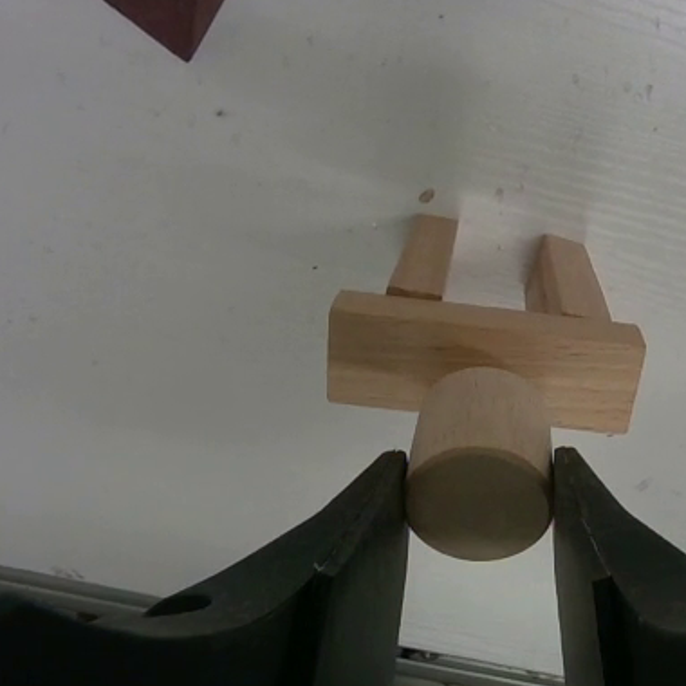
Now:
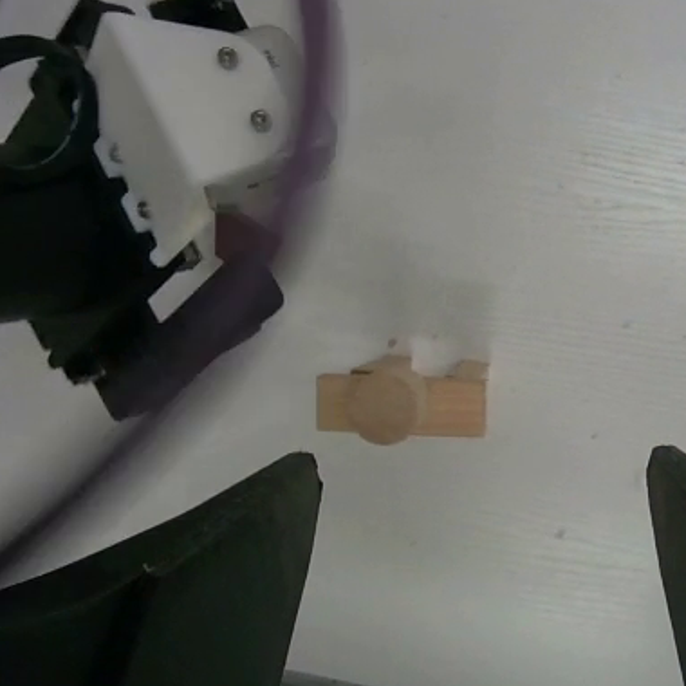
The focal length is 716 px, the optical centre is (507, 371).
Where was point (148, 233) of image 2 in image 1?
moved
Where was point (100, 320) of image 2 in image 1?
moved
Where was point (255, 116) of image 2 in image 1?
moved
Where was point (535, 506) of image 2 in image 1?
[616, 447]
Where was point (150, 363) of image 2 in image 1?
moved
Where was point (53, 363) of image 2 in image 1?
moved
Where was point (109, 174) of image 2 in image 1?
moved
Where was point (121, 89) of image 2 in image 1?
moved
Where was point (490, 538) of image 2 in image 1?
hidden
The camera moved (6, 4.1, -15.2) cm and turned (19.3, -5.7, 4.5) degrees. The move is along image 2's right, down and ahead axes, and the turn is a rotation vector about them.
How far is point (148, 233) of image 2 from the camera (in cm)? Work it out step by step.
Same point in image 1: it moved, so can't triangulate
Depth by eye ≈ 22.2 cm
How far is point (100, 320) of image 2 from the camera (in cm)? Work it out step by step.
Same point in image 1: it moved, so can't triangulate
Depth by eye ≈ 24.1 cm
